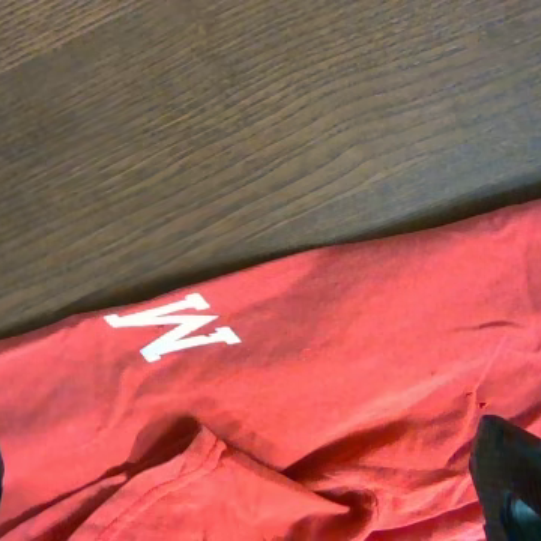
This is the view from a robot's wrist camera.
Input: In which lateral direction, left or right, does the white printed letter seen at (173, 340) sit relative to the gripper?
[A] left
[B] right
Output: [A] left
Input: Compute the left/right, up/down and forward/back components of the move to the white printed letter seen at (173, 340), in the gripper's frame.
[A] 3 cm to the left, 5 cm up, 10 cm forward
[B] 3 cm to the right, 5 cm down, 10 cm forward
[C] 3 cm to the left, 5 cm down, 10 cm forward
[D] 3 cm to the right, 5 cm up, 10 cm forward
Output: [C] 3 cm to the left, 5 cm down, 10 cm forward
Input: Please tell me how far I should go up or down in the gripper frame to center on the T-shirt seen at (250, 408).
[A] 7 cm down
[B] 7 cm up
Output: [A] 7 cm down
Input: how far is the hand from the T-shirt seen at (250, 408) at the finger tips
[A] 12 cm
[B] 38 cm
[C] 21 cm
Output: [A] 12 cm
